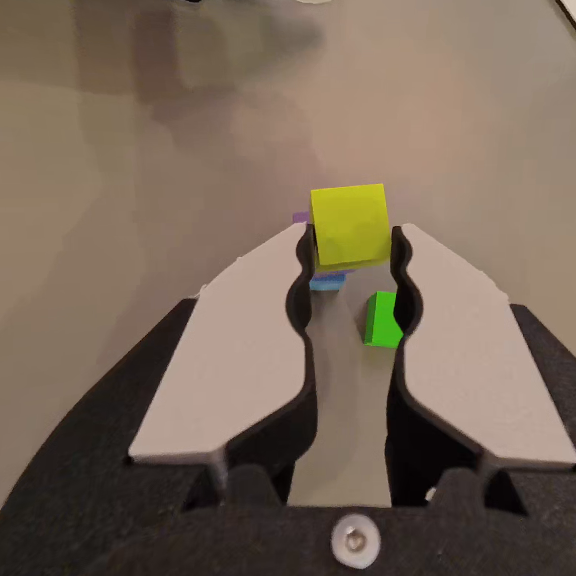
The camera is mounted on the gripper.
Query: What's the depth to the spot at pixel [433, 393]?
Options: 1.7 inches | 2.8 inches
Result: 2.8 inches
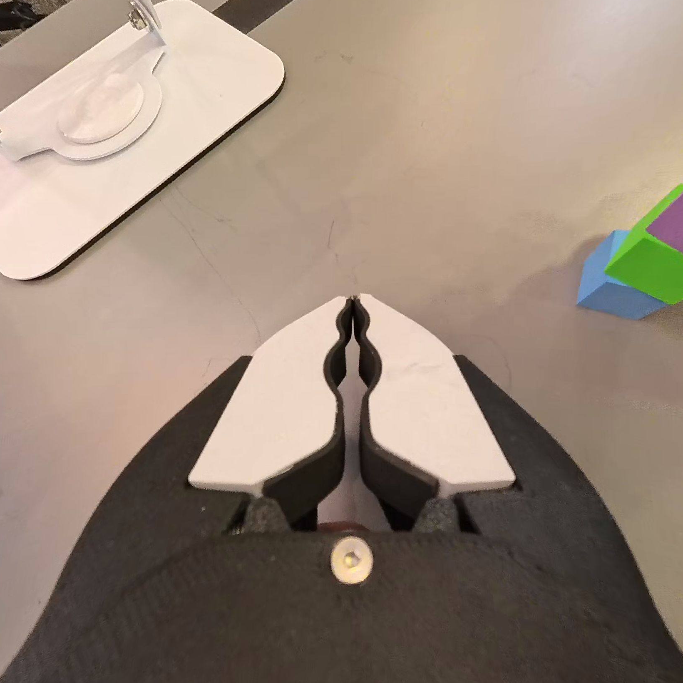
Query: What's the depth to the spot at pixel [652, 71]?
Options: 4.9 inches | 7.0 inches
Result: 7.0 inches
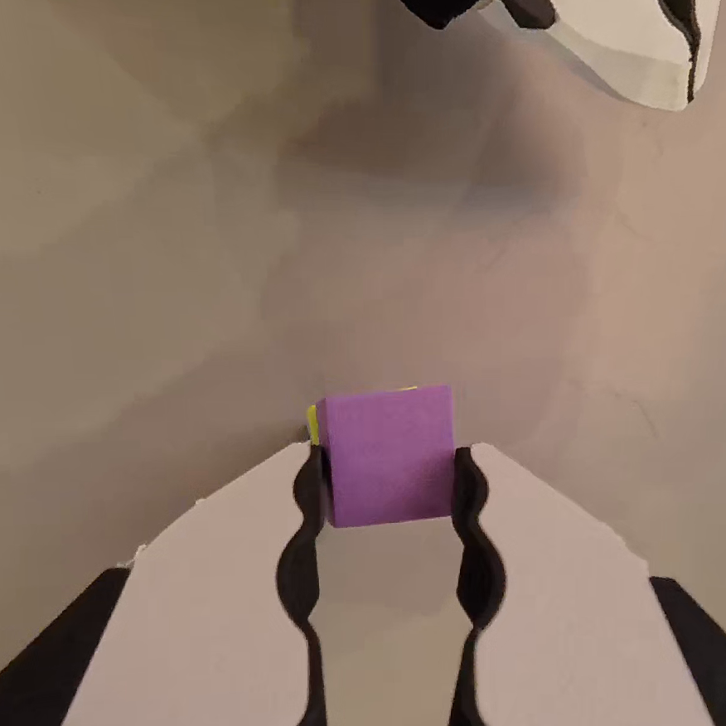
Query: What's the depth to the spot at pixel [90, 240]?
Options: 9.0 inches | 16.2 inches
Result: 9.0 inches
